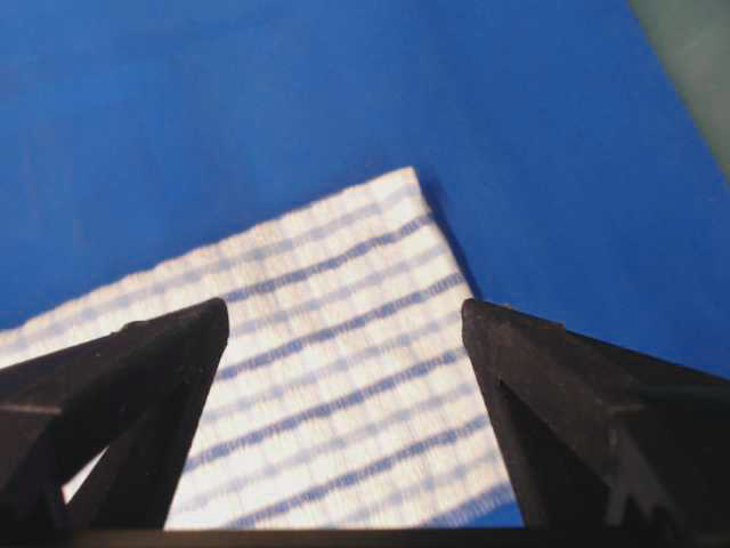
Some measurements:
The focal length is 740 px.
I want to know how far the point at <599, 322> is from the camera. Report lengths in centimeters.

It's roughly 29.1 cm from the lens.

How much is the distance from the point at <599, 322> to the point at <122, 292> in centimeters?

Looks like 18.8 cm.

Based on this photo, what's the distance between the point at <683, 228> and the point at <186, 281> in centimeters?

I'd say 20.4 cm.

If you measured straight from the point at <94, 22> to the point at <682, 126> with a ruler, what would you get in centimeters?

They're about 27.0 cm apart.

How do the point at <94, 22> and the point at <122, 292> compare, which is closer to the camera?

the point at <122, 292>

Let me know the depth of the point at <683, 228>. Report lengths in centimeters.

Estimated at 30.6 cm.

